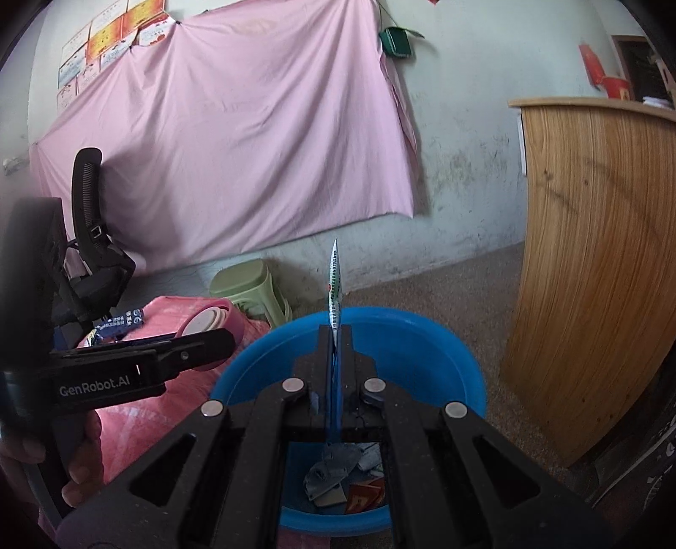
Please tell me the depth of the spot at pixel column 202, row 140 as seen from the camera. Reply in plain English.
Its depth is about 81.2 cm.

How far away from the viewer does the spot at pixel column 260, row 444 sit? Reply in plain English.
I'd say 5.1 cm.

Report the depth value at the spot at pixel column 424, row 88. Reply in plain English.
About 84.2 cm.

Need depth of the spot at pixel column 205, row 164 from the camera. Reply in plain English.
It's about 85.0 cm away.

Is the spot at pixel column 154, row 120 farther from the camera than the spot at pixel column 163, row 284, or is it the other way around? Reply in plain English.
The spot at pixel column 163, row 284 is farther.

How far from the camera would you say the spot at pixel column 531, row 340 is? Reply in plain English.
Looks like 44.1 cm.

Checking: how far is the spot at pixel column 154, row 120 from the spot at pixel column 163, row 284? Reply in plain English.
~75.2 cm

